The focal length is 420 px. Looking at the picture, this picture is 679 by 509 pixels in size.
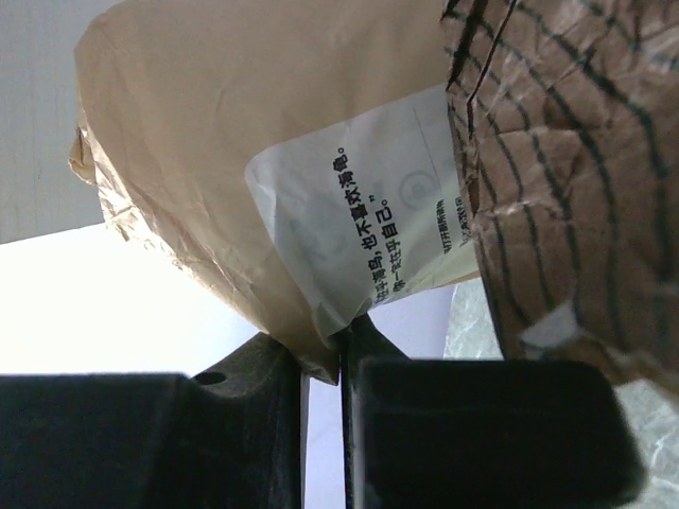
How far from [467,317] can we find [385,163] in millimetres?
513

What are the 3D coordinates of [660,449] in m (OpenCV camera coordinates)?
(0.180, 0.114, 0.237)

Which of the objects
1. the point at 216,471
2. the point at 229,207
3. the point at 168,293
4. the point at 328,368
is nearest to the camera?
the point at 216,471

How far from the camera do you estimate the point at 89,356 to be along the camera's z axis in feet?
2.044

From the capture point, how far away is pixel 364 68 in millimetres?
85

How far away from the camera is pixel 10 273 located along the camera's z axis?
59.2 centimetres

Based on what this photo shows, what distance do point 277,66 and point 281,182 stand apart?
2.4cm

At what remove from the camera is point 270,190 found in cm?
8.2

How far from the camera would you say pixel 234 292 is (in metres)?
0.087

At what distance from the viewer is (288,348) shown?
0.095 m

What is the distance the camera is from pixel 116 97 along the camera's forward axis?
8.5 cm

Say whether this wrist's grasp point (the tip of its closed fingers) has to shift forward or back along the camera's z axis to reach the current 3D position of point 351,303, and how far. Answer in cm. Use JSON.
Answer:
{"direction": "back", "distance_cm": 5.2}

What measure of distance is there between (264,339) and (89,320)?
0.637 m

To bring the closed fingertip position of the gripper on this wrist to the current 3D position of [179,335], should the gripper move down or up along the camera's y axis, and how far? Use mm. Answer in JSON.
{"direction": "down", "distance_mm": 111}

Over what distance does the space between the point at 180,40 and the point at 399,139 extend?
50mm

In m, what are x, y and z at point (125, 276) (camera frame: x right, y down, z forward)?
(-0.326, 0.036, 0.609)

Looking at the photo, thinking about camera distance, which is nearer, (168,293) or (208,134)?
(208,134)

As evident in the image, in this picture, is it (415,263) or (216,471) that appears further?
(415,263)

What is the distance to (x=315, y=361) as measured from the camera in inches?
4.03

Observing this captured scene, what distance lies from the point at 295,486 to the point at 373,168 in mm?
75

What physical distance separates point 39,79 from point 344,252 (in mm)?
190

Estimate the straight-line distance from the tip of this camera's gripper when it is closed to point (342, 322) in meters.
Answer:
0.050

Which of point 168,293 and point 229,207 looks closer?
point 229,207

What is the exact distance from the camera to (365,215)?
0.087 m

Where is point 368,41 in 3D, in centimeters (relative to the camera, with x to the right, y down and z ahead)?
(0.4, -4.3, 8.5)

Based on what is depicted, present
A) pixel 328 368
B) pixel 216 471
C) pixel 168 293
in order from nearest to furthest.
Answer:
1. pixel 216 471
2. pixel 328 368
3. pixel 168 293

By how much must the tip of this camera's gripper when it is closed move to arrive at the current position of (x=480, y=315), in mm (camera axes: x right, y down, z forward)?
(168, 63, 368)
